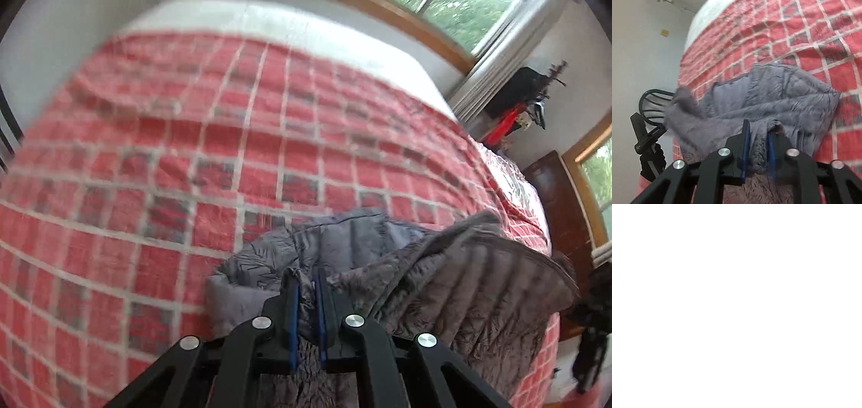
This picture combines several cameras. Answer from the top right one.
Operator: Compared with the black chair near (654, 102), is the spot at pixel (788, 23) closer to the camera? Return a boolean.
Robot: True
Operator: checking depth order, the spot at pixel (822, 153) or the spot at pixel (639, 59) nearer the camera?
Robot: The spot at pixel (822, 153)
Operator: Which of the spot at pixel (792, 166) and the spot at pixel (660, 2) is at the greater distance from the camera?
Robot: The spot at pixel (660, 2)
Operator: The spot at pixel (665, 11) vs the spot at pixel (838, 20), which is nearer the lens?
Robot: The spot at pixel (838, 20)
Operator: What is the direct line distance between the spot at pixel (660, 2) and the spot at pixel (838, 20) (cm)?
Robot: About 200.5 centimetres
